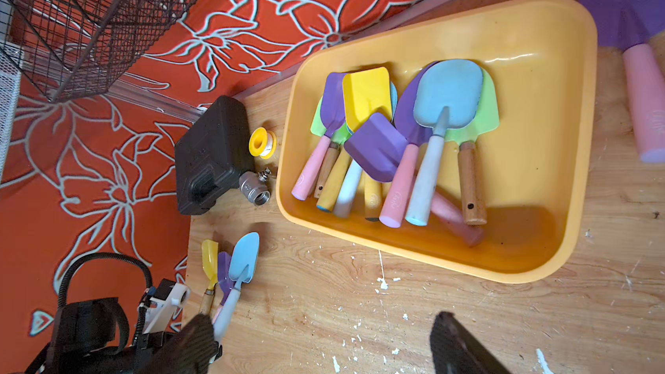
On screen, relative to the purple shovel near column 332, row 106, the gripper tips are lower.
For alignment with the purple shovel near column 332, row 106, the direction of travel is right.
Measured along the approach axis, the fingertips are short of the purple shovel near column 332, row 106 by 37.2cm.
